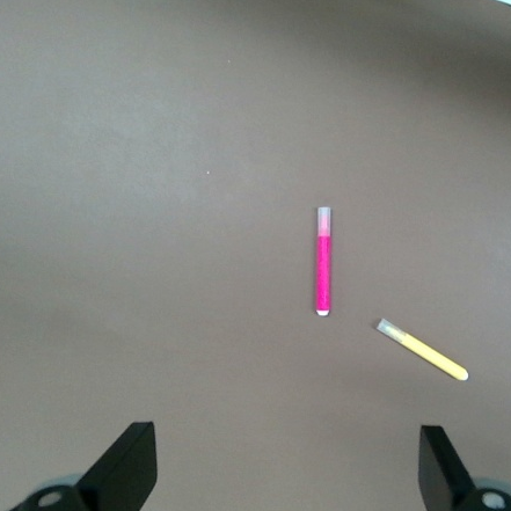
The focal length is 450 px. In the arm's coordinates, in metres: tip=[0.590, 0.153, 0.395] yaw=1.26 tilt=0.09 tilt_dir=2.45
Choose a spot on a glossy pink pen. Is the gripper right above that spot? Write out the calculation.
Glossy pink pen: at (323, 212)
Where the gripper would land: (300, 310)
Offset right in the picture ≈ 0.029 m
Offset up in the picture ≈ 0.121 m
Picture right, in the arm's axes = (cos(yaw), sin(yaw)) = (cos(1.26), sin(1.26)) = (0.306, 0.952)
Picture up, in the arm's axes = (-sin(yaw), cos(yaw)) = (-0.952, 0.306)
Move = offset right × picture right + offset up × picture up = 0.029 × (0.306, 0.952) + 0.121 × (-0.952, 0.306) = (-0.106, 0.065) m
Target = tip + move = (0.590, 0.153) + (-0.106, 0.065) = (0.484, 0.218) m
Length of the move = √((-0.106)² + 0.065²) = 0.124 m
Lined up (within 0.02 m)? 0.124 ≥ 0.02, so no
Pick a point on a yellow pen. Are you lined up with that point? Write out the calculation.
Yellow pen: at (393, 331)
Where the gripper would land: (300, 310)
Offset right in the picture ≈ 0.116 m
Offset up in the picture ≈ -0.028 m
Picture right, in the arm's axes = (cos(yaw), sin(yaw)) = (cos(1.26), sin(1.26)) = (0.306, 0.952)
Picture up, in the arm's axes = (-sin(yaw), cos(yaw)) = (-0.952, 0.306)
Move = offset right × picture right + offset up × picture up = 0.116 × (0.306, 0.952) + (-0.028) × (-0.952, 0.306) = (0.062, 0.102) m
Target = tip + move = (0.590, 0.153) + (0.062, 0.102) = (0.652, 0.255) m
Length of the move = √(0.062² + 0.102²) = 0.119 m
Lined up (within 0.02 m)? 0.119 ≥ 0.02, so no
